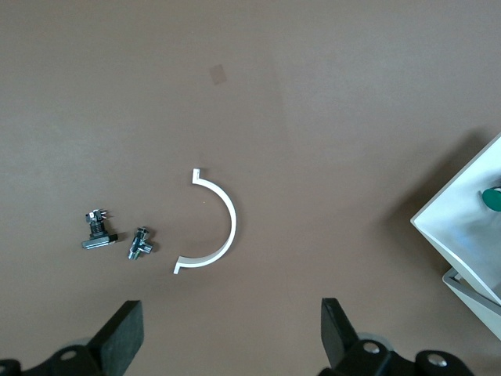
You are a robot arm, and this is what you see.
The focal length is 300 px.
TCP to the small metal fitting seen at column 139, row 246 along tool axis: 37.9 cm
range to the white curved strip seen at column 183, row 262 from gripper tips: 41.3 cm
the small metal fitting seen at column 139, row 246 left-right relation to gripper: Left
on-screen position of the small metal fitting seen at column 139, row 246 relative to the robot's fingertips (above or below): Above
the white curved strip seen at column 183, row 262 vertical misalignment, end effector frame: Down by 10.1 cm
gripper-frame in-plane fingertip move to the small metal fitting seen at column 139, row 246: Left by 19.6 cm and down by 7.1 cm
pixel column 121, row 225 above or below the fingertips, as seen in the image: Above
